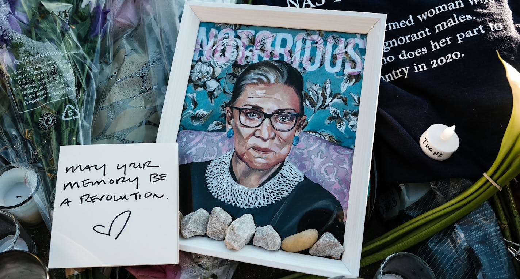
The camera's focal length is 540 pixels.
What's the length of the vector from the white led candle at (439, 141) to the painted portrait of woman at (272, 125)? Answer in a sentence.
The painted portrait of woman at (272, 125) lies at a distance from the white led candle at (439, 141) of about 17.2 centimetres.
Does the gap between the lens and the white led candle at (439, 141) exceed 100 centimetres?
no
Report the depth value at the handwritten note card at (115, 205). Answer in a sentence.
The handwritten note card at (115, 205) appears at a camera distance of 51.0 centimetres.
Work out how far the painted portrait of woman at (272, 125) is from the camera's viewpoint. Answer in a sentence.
The painted portrait of woman at (272, 125) appears at a camera distance of 54.4 centimetres.
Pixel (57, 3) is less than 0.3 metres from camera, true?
no
